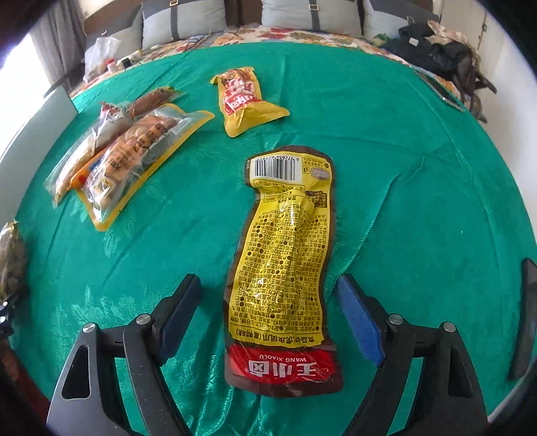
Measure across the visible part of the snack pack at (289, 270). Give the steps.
Actual size ≈ 5.7 cm
Endpoints: (228, 273), (325, 269)
Size in the image = √((325 − 228)² + (273 − 269)²) = 97 px
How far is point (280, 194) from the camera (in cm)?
13.5
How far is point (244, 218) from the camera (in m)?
0.141
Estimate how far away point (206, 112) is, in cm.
18.0
